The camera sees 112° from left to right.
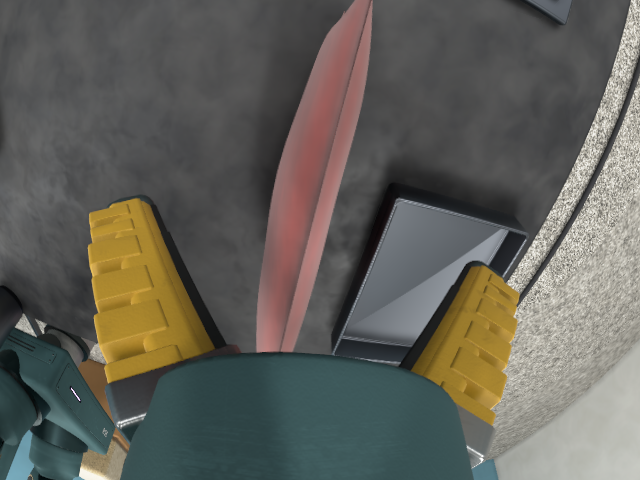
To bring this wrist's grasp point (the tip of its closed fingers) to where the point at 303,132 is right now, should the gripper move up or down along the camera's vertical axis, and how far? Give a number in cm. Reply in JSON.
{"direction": "up", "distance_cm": 4.7}

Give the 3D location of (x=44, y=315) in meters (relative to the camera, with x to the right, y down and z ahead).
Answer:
(-0.489, 0.134, 0.424)

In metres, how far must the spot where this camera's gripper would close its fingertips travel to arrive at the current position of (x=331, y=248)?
0.21

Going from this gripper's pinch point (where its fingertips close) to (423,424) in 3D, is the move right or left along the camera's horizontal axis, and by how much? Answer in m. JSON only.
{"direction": "right", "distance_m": 0.018}

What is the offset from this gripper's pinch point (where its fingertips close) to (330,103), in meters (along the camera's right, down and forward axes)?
(0.007, -0.050, -0.025)

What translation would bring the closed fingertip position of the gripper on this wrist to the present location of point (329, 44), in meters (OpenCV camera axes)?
(0.007, -0.079, -0.014)

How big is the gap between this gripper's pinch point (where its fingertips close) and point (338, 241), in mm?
208

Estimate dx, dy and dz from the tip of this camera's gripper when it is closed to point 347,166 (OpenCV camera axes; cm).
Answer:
(2.8, -7.2, 16.2)

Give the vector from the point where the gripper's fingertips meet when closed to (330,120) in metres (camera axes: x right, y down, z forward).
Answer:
(0.007, -0.044, -0.025)

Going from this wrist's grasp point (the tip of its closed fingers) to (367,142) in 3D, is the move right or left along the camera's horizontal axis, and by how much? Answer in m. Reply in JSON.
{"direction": "right", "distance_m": 0.044}

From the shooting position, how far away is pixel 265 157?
0.28 meters

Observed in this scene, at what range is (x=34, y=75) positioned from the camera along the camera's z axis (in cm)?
21.3

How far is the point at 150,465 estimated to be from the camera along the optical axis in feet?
0.11

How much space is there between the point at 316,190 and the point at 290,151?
1.37 inches

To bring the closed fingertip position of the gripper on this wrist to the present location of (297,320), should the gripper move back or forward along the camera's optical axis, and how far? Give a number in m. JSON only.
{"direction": "forward", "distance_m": 0.039}

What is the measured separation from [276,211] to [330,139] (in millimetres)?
57

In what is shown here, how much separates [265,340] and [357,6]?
0.16 meters

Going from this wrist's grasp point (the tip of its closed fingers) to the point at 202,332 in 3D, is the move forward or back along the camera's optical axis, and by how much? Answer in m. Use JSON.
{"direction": "back", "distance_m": 0.053}

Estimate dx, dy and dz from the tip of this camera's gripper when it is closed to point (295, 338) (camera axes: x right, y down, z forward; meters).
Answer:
(-0.010, 0.046, 0.056)

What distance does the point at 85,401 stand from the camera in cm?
50.9
